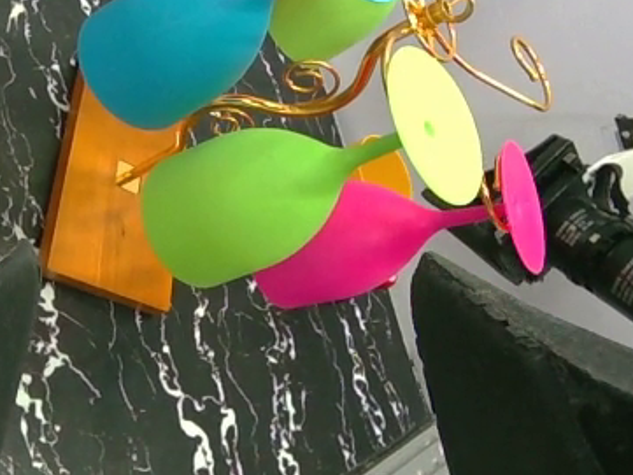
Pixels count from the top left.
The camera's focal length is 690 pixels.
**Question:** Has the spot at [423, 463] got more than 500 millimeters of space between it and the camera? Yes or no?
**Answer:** Yes.

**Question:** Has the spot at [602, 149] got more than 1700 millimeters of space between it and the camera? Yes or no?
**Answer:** No.

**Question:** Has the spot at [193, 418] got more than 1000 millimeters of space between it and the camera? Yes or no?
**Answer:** No.

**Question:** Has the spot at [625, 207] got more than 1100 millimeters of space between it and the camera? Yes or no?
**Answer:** No.

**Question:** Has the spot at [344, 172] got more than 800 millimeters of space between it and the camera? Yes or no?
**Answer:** No.

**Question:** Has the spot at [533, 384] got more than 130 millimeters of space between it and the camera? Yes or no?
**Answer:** No.

